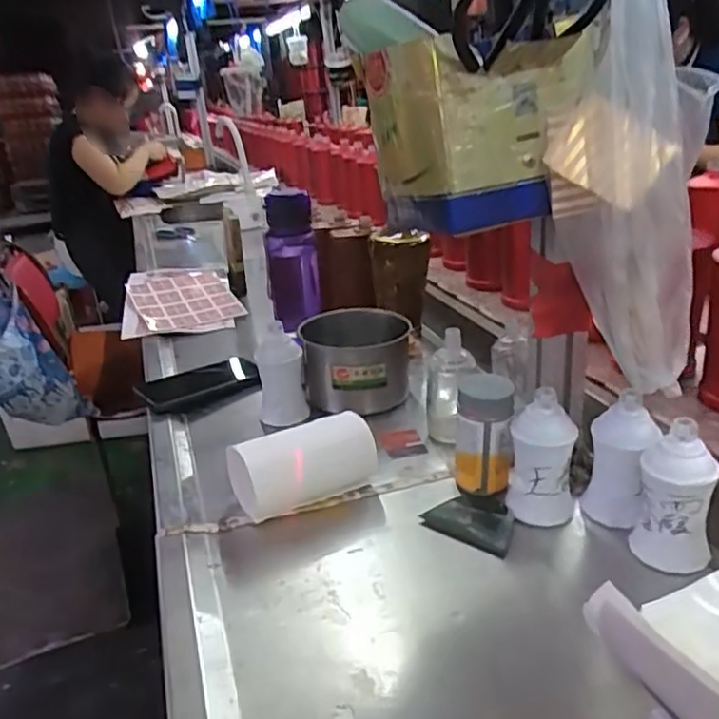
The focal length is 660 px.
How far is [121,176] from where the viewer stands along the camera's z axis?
7.672 ft

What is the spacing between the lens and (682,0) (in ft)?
5.76

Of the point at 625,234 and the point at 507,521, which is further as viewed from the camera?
the point at 507,521

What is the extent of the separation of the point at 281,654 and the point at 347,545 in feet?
0.46

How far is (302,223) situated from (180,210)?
1430 millimetres

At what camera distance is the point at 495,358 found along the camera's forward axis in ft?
2.41

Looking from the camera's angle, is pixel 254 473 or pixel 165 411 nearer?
pixel 254 473

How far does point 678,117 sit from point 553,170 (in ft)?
0.29

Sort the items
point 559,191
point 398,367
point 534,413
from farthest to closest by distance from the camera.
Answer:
point 398,367, point 534,413, point 559,191

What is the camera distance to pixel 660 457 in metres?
0.51

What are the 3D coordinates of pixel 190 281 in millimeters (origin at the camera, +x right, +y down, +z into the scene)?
(-307, -141, 1197)

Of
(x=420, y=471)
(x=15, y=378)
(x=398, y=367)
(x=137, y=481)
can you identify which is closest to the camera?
(x=420, y=471)

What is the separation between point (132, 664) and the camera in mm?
1172

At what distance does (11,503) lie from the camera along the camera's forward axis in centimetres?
191.4

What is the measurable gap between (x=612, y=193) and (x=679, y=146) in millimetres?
56

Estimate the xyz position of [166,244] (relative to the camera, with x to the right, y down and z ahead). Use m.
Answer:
(-0.558, -0.332, 1.906)

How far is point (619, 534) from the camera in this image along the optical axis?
575 millimetres

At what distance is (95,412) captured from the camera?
1.41 meters

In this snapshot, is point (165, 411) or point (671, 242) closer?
point (671, 242)

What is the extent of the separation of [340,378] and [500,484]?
0.769 ft

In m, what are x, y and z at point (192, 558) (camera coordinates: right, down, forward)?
(-0.146, 0.174, 0.574)

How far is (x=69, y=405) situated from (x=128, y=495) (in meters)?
0.49

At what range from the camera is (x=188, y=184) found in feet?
7.68
